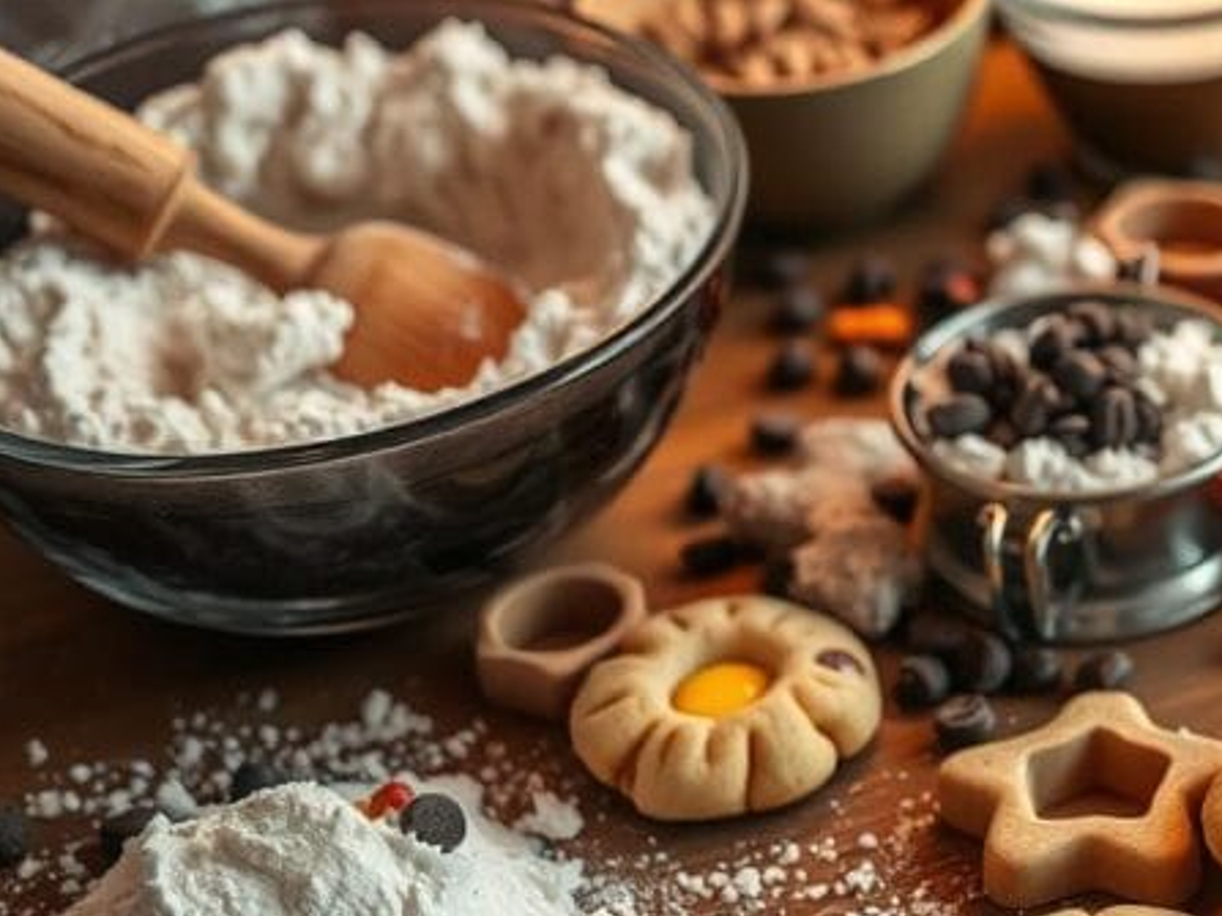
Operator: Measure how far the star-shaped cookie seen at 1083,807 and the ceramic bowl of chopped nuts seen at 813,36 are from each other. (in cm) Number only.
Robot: 22.6
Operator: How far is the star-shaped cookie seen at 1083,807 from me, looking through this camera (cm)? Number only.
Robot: 86.2
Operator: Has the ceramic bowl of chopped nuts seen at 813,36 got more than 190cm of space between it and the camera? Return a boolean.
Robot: false
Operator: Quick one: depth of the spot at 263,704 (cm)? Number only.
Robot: 88.3
